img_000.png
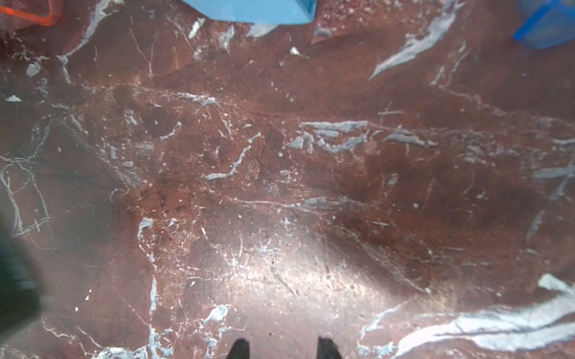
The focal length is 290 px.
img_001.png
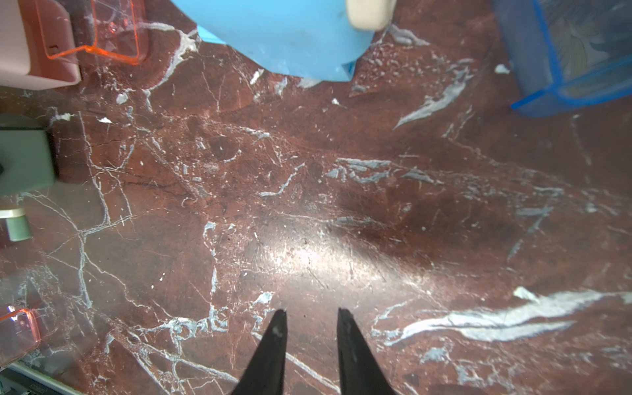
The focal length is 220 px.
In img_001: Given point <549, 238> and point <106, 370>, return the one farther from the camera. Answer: Point <106, 370>
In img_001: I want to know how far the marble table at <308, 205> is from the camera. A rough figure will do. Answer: 0.14 m
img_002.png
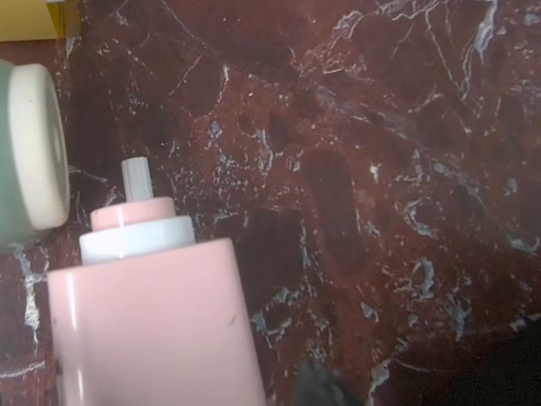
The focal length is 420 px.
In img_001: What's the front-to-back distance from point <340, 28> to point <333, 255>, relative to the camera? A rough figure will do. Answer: 0.08 m
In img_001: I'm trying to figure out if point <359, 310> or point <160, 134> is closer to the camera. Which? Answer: Point <359, 310>
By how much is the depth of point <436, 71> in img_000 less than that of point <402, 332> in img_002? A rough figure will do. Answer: 0.11 m
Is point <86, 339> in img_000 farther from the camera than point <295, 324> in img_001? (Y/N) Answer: Y
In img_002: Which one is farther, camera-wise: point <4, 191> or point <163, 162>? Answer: Point <163, 162>
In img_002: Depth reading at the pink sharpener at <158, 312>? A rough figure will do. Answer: 0.11 m
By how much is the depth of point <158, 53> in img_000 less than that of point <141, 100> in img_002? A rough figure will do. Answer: 0.04 m
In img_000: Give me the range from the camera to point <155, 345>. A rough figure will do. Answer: 0.18 m
